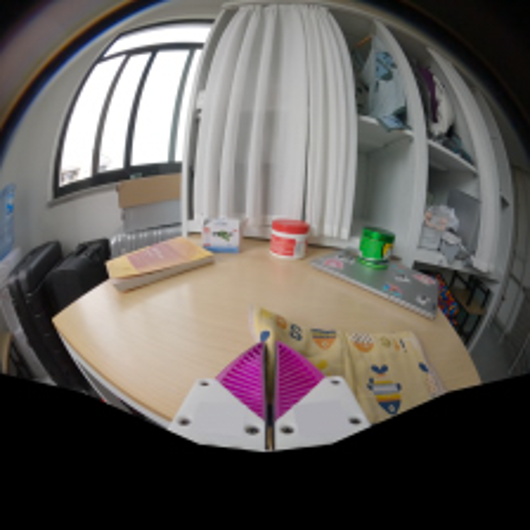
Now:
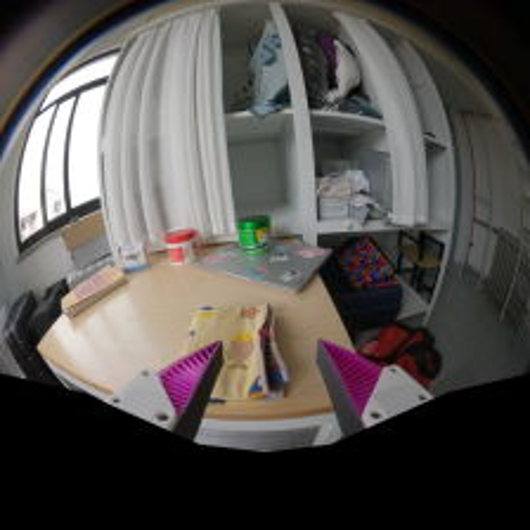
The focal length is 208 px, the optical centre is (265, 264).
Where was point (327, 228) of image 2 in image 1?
[422, 257]
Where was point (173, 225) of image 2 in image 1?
[276, 213]
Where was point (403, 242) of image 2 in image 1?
[455, 284]
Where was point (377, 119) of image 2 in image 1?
[470, 164]
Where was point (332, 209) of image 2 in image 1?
[428, 239]
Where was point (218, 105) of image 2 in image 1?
[351, 101]
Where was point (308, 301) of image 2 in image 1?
[440, 328]
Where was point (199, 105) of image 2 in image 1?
[331, 94]
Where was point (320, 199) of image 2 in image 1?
[423, 227]
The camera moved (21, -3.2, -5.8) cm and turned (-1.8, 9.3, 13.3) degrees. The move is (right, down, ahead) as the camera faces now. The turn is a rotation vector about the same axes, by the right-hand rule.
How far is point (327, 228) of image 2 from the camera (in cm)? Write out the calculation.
Match in image 1: (422, 257)
Lens distortion: too large to triangulate
Depth: about 69.4 cm
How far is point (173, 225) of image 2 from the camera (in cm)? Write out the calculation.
Match in image 1: (276, 213)
Lens distortion: too large to triangulate
Depth: about 66.5 cm
